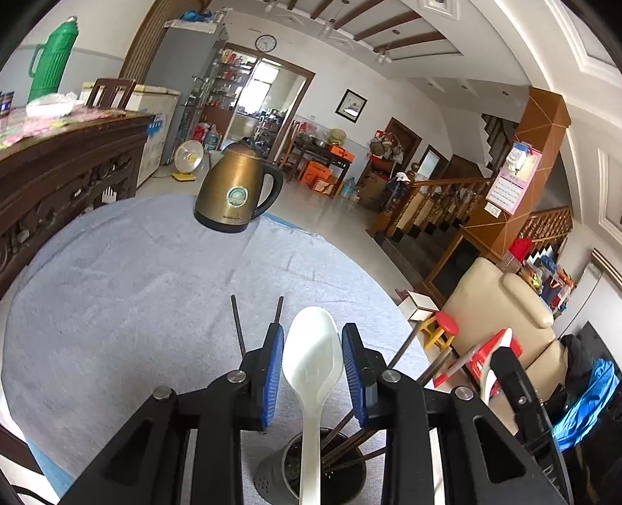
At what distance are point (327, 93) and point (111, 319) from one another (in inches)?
193.39

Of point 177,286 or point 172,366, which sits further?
point 177,286

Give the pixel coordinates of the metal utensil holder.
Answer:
(274, 478)

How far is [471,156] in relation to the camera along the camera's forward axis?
4609 millimetres

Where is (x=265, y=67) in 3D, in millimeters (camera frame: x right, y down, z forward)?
(-825, -3457, 3575)

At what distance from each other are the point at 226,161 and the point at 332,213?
10.159 ft

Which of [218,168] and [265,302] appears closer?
[265,302]

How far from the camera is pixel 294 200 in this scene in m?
3.29

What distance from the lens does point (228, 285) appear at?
1.449 feet

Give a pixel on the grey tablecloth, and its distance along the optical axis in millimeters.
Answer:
[150,281], 354 millimeters

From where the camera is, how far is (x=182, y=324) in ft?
1.05

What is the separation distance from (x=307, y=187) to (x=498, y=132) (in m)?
4.54

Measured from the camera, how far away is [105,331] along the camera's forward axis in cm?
23.6

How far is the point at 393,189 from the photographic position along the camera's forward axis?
3139mm

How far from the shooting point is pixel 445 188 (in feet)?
10.40

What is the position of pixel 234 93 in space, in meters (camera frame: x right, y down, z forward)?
(-1.354, -2.899, 3.610)

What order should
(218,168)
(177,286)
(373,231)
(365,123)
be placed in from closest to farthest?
(177,286) < (218,168) < (373,231) < (365,123)

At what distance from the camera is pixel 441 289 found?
220.4 centimetres

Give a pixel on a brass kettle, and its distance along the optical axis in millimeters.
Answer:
(238,189), 557 millimeters

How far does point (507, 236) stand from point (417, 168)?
1705 millimetres

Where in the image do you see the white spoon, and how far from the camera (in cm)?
(312, 365), 11.3 cm
